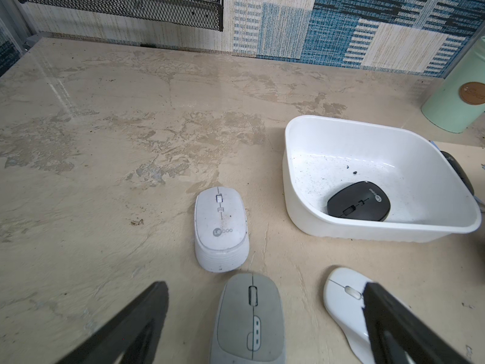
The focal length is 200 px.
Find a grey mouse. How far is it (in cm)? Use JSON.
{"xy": [249, 325], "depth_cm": 16.4}
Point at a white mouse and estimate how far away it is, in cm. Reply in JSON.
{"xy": [221, 229], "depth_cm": 20.9}
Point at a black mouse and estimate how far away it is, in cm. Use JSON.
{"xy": [360, 202], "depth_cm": 25.8}
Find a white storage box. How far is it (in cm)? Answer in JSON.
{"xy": [332, 148], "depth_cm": 33.2}
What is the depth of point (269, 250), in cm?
23.5
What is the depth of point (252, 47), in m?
0.535
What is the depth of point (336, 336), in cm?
19.7
